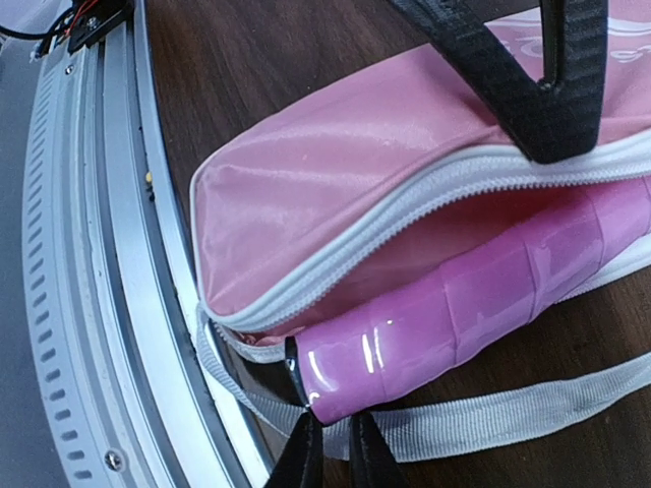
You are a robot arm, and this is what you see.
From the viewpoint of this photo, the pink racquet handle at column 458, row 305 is 79 millimeters away.
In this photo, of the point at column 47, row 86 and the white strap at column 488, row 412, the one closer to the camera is the white strap at column 488, row 412.
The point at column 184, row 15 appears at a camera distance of 187 millimeters.
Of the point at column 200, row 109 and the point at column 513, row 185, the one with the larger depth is the point at column 200, row 109.
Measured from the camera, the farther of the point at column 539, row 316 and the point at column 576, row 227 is the point at column 539, row 316.
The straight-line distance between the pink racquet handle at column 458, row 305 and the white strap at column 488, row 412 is 51 millimeters.
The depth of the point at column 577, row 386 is 93 millimeters.
